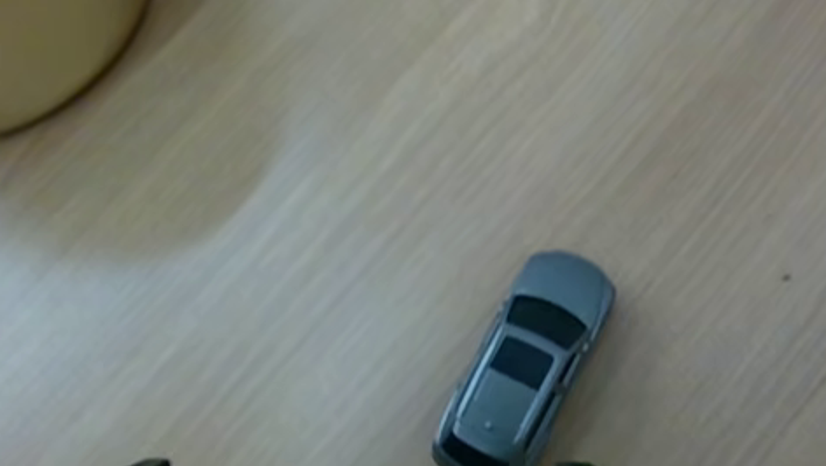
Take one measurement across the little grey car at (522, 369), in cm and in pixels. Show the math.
True size ≈ 2.4 cm
Endpoints: (480, 350), (567, 391)
Size in the image = sqrt((567 - 480)^2 + (391 - 350)^2) = 96 px
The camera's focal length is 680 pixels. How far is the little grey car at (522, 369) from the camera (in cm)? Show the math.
Distance = focal length * true size / size in the image = 680 * 2.4 / 96 = 17.0 cm
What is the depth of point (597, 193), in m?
0.208
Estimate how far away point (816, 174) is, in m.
0.198
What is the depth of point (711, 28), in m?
0.221
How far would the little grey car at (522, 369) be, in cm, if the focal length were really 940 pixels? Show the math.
Distance = focal length * true size / size in the image = 940 * 2.4 / 96 = 23.5 cm
